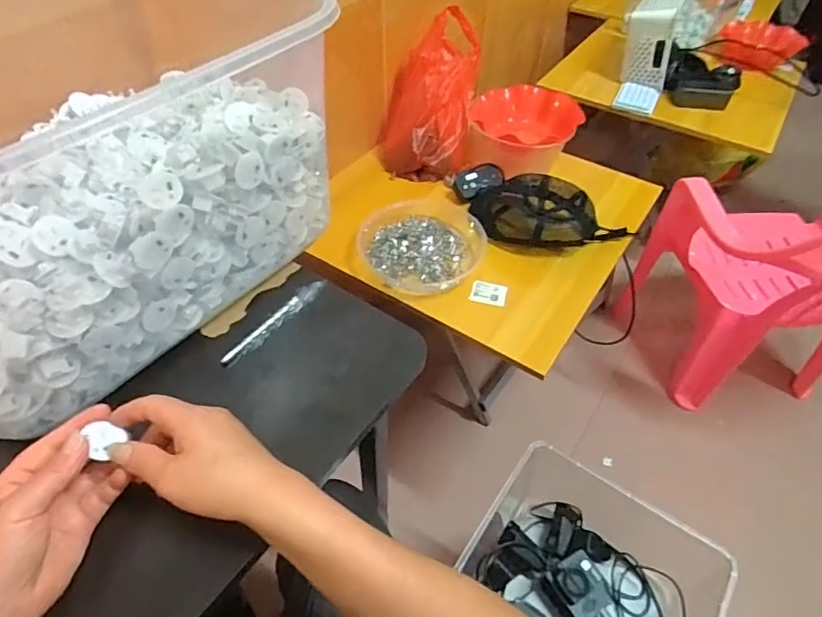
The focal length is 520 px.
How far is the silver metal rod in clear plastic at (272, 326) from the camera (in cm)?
54.4
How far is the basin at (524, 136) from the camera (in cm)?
115.0
